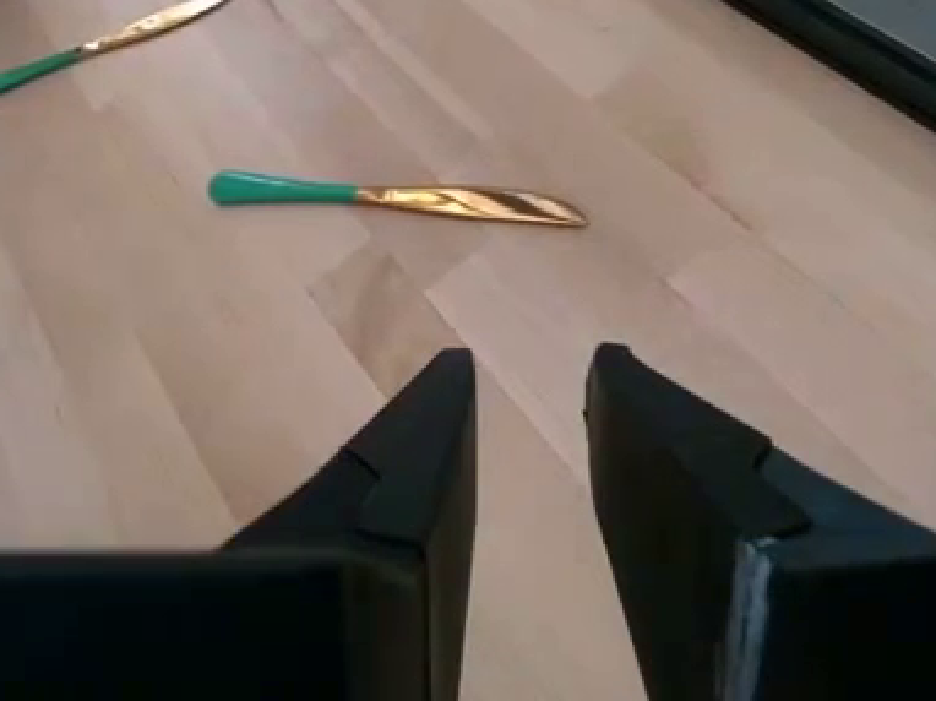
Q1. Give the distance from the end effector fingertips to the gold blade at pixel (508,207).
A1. About 319 millimetres.

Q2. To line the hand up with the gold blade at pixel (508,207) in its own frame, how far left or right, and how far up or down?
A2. 17 millimetres right, then 67 millimetres down.

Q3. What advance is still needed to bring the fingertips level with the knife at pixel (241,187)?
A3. About 366 millimetres.

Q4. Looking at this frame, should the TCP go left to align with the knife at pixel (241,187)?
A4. Yes.

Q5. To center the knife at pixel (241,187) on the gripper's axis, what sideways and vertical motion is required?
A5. 139 millimetres left, then 71 millimetres down.

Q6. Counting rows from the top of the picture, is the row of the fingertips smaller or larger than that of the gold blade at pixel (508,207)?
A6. Larger.

